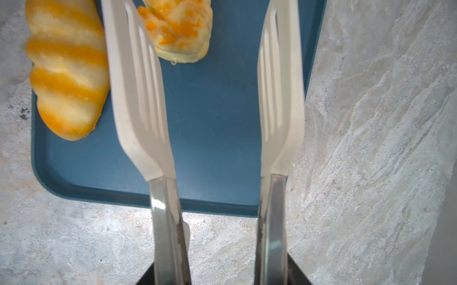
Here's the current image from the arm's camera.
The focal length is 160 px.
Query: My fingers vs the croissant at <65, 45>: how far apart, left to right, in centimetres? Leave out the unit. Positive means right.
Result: -12.1
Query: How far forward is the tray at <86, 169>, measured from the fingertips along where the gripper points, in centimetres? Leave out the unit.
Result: 8.8
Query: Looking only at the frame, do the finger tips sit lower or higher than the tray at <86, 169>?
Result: lower
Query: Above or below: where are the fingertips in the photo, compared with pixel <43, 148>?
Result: below
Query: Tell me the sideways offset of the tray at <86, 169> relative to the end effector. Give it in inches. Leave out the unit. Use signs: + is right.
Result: -5.6
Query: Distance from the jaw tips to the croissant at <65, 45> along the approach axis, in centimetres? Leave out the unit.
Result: 9.0
